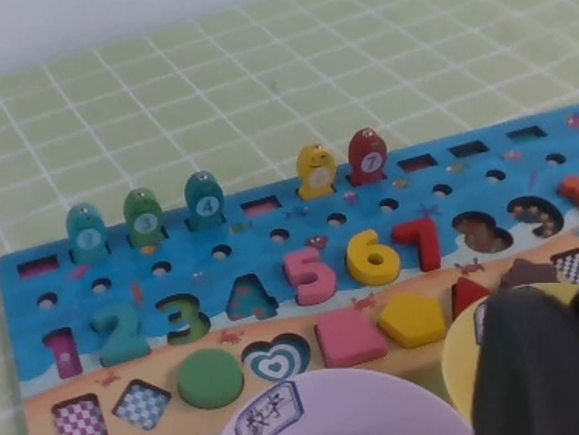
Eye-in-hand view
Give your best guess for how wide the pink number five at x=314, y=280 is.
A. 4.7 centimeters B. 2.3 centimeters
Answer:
B. 2.3 centimeters
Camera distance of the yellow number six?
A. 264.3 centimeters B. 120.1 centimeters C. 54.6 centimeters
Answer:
C. 54.6 centimeters
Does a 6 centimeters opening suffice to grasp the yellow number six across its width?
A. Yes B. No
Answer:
A. Yes
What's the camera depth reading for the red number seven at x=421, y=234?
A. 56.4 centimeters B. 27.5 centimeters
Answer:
A. 56.4 centimeters
